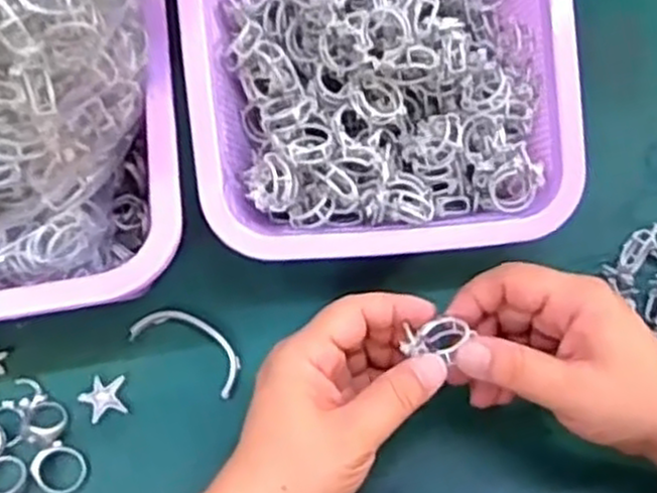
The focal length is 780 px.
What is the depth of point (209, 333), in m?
0.41
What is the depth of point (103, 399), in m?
0.41
